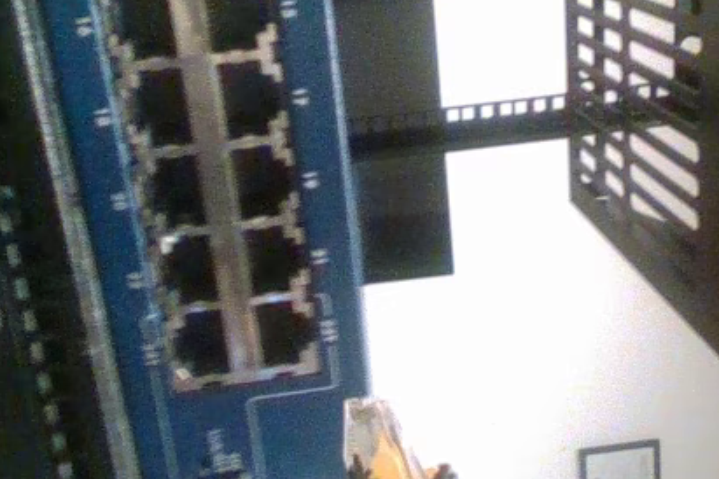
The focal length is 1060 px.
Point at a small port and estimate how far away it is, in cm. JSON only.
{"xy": [265, 182], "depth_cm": 18.0}
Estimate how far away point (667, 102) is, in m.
0.458
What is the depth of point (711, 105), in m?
0.404
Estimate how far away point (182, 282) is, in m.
0.184
